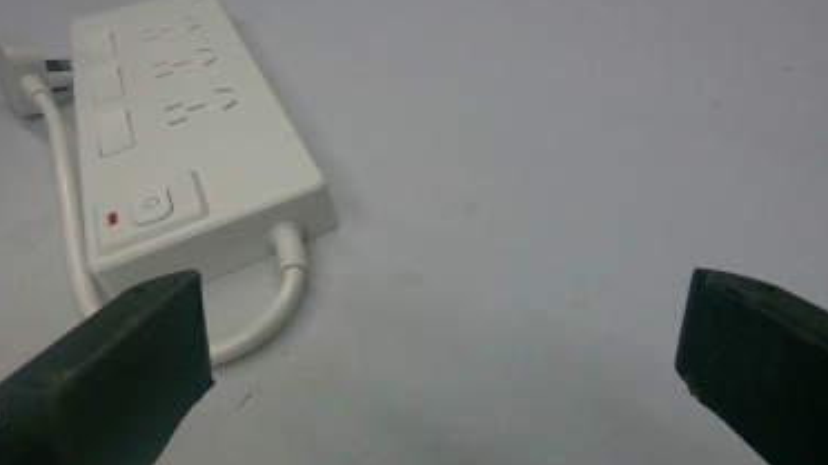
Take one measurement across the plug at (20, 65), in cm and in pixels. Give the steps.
Actual size ≈ 4.3 cm
Endpoints: (13, 37), (33, 115)
Size in the image = √((33 − 13)² + (115 − 37)²) = 81 px
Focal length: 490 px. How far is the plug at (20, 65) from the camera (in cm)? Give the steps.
Distance from the camera = focal length × actual size / size in the image = 490 × 4.3 / 81 = 26.0 cm
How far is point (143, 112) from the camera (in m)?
0.22
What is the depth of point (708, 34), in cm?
28.2
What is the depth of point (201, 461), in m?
0.14
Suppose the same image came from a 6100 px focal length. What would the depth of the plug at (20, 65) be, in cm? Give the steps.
Distance from the camera = focal length × actual size / size in the image = 6100 × 4.3 / 81 = 323.8 cm
